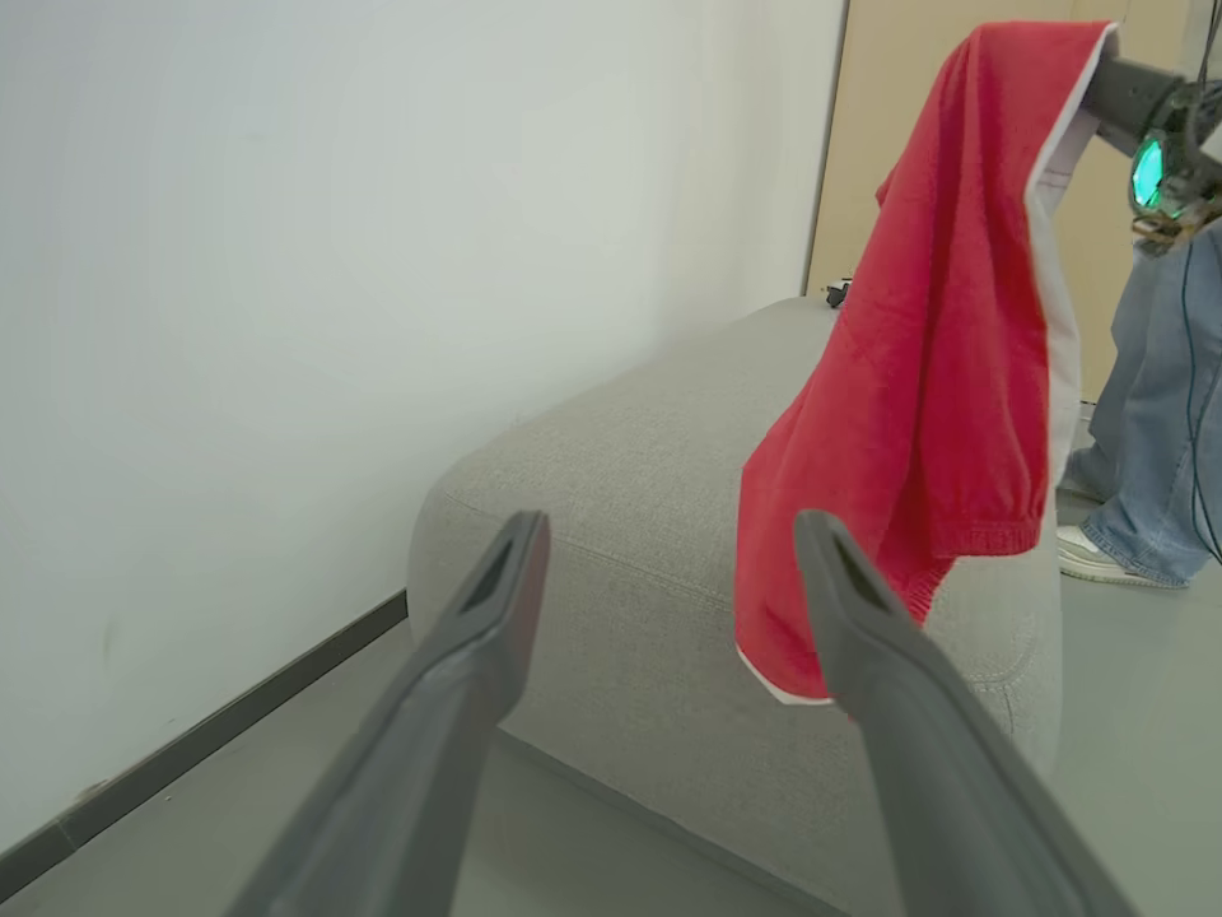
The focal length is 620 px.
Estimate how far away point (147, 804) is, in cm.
65.6
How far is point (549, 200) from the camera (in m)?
0.974
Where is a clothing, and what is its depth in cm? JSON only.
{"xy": [914, 443], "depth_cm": 30.7}
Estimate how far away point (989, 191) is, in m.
0.262
